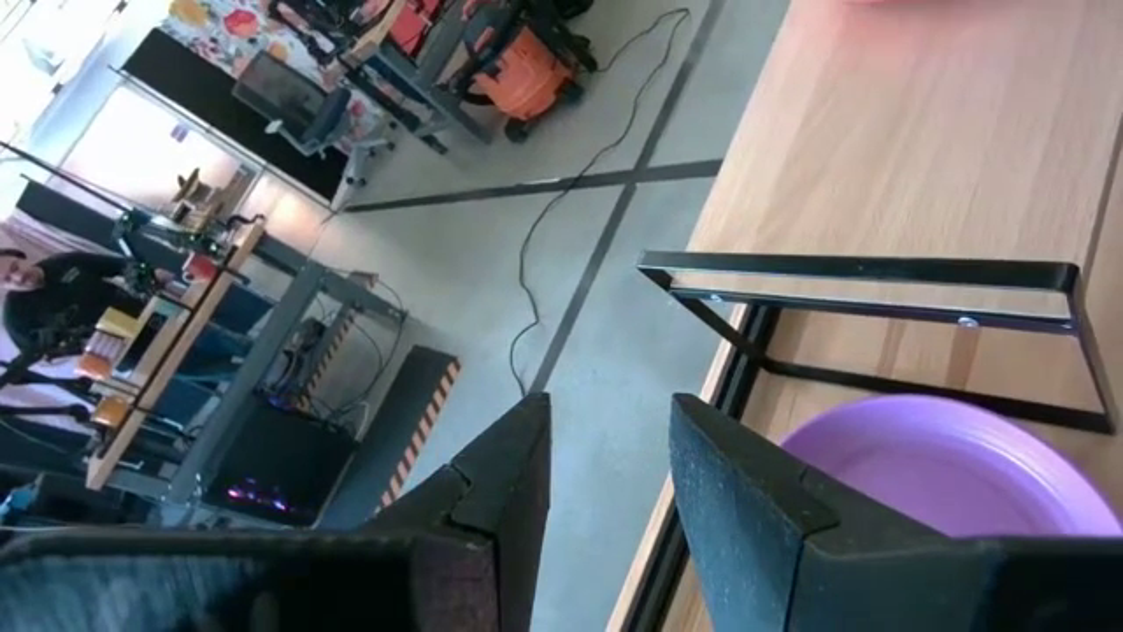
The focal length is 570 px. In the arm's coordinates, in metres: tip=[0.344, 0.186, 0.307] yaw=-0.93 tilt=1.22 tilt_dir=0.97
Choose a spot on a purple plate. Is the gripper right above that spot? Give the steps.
Purple plate: at (930, 453)
Where the gripper would land: (912, 613)
Gap right in the image ~ 0.015 m
Gap up in the image ~ 0.115 m
Image right, in the arm's axes = (cos(yaw), sin(yaw)) = (cos(-0.93), sin(-0.93)) = (0.598, -0.802)
Image up, in the arm's axes = (-sin(yaw), cos(yaw)) = (0.802, 0.598)
Move = gap right * image right + gap up * image up = 0.015 * (0.598, -0.802) + 0.115 * (0.802, 0.598) = (0.101, 0.057) m
New position = tip + move = (0.344, 0.186) + (0.101, 0.057) = (0.445, 0.243) m
Distance to move = sqrt(0.101**2 + 0.057**2) = 0.116 m
Lined up (within 0.02 m)? 0.116 >= 0.02, so no
